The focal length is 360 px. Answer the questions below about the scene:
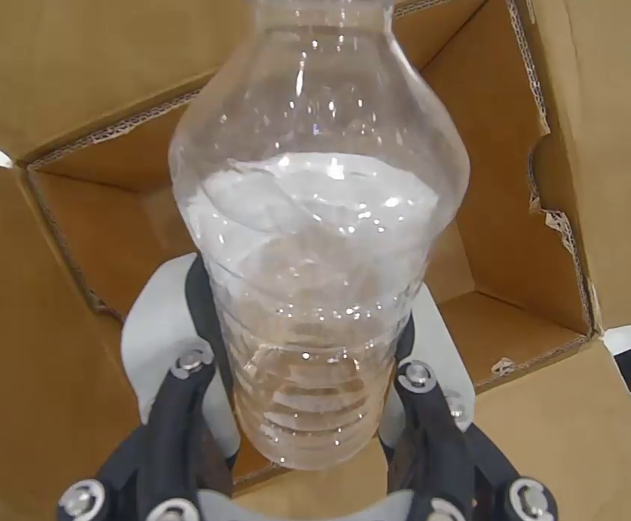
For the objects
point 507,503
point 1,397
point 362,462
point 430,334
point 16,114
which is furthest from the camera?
point 362,462

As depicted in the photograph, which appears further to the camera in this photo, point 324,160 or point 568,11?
point 568,11

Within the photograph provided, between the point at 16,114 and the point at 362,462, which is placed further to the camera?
the point at 362,462

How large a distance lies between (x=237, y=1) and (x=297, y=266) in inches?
6.22

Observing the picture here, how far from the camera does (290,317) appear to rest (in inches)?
3.31

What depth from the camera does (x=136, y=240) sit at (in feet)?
0.974

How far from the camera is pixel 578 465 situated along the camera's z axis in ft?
0.679

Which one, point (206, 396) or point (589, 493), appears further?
point (589, 493)

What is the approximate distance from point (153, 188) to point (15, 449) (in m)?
0.260

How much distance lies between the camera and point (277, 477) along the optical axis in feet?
0.724

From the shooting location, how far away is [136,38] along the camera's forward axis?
16.9cm

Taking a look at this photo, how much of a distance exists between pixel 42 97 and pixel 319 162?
18.0cm

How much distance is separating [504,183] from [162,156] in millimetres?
259

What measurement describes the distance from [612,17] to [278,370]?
259mm

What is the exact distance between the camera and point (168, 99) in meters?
0.197

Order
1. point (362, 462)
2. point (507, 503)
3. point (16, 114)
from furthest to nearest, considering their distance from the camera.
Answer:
1. point (362, 462)
2. point (16, 114)
3. point (507, 503)

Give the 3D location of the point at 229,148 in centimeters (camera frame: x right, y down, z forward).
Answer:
(-1.7, -2.3, 7.4)

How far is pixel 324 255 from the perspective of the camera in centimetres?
7.6

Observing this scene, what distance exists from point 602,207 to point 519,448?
16.0 centimetres

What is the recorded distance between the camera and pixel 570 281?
24.1cm

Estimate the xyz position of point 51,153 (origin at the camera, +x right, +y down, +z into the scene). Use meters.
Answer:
(-0.146, -0.060, 0.195)

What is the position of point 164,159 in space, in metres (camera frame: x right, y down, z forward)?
(-0.117, -0.078, 0.279)

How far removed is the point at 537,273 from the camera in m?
0.271
